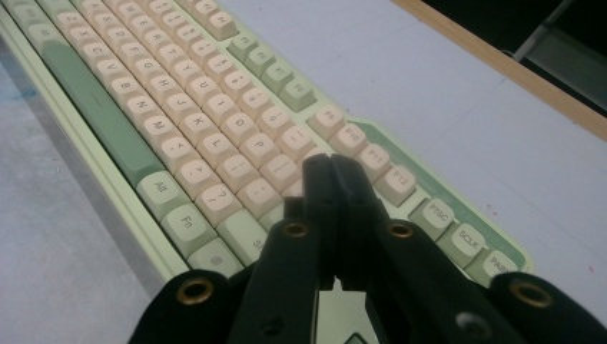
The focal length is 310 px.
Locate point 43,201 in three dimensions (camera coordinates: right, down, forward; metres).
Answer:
(-0.138, 0.016, 0.165)

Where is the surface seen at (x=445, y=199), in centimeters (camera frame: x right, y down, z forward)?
(8.3, 1.6, 17.9)

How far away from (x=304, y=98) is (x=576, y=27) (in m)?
1.54

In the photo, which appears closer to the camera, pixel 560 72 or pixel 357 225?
pixel 357 225

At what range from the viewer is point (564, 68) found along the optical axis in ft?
4.18

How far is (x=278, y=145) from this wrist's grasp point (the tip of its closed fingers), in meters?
0.08

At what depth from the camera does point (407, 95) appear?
285 mm

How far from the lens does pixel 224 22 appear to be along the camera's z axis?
22.5 cm

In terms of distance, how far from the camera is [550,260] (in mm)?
212

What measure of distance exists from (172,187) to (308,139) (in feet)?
0.25

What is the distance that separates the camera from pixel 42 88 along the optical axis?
18.3 cm

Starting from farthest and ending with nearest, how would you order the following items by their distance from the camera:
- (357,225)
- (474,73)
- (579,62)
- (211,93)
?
(579,62)
(474,73)
(211,93)
(357,225)

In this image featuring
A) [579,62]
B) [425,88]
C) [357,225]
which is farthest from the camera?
[579,62]

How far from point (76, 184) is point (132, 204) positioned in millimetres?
49

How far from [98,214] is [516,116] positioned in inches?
13.84

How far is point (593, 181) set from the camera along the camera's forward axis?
26.8 centimetres

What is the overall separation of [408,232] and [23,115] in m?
0.24

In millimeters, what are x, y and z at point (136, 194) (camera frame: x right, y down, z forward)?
(-84, 11, 157)

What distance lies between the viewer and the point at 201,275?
60 mm

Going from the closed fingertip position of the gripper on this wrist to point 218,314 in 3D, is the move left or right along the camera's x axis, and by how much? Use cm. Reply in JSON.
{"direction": "left", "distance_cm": 2.3}

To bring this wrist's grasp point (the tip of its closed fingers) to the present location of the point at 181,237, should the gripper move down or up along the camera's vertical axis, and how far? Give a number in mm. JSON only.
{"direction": "down", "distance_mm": 23}

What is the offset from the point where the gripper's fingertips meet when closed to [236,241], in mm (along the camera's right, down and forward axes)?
(-39, 25, 31)

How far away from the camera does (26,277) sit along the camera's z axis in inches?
5.65

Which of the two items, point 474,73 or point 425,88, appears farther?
point 474,73

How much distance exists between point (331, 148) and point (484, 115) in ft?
0.62

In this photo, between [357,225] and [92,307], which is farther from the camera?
[92,307]

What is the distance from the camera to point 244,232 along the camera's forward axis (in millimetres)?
146
